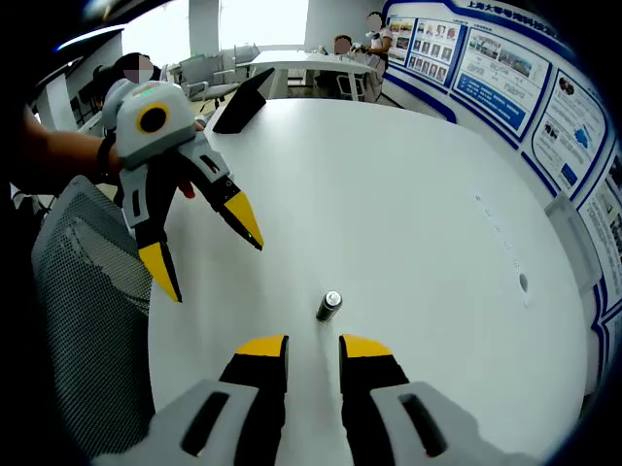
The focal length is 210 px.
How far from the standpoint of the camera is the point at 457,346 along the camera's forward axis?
0.177m

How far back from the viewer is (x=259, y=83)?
0.427 m

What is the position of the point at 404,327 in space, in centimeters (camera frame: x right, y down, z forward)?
(9.7, 9.3, 19.1)

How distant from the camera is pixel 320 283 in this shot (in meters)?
0.214

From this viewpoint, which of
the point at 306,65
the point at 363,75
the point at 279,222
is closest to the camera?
the point at 279,222

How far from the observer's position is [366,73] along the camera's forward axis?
1651 mm

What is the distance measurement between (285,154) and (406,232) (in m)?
0.240

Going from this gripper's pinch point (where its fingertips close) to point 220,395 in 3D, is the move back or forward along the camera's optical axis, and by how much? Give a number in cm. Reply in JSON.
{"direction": "back", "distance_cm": 7.9}

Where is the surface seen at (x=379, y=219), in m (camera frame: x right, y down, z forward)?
(0.089, -0.028, 0.271)

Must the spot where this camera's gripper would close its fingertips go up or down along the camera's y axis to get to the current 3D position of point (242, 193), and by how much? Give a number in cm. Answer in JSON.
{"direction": "up", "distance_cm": 10.0}

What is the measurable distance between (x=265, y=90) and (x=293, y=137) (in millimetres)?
2044

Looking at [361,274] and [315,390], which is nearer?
[315,390]

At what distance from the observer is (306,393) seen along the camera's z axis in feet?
0.493

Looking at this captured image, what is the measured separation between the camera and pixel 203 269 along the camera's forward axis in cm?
21.0

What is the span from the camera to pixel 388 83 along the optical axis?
274.4 cm

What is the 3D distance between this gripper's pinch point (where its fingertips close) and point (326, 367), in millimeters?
71

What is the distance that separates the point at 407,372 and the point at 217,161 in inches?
10.77

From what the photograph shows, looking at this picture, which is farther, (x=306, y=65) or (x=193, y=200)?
(x=306, y=65)

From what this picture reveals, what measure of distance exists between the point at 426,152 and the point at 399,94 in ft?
10.864

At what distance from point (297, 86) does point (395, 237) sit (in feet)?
12.082

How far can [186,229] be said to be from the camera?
0.780 feet

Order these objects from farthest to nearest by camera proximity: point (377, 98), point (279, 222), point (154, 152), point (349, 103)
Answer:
point (377, 98)
point (349, 103)
point (279, 222)
point (154, 152)

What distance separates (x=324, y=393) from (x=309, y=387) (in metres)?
0.015

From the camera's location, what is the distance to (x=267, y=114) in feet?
1.478

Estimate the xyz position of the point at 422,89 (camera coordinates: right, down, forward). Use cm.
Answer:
(155.5, -218.2, 206.5)

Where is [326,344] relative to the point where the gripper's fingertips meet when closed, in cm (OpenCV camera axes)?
(0.7, 3.8, 5.4)

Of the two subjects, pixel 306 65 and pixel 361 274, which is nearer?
pixel 361 274
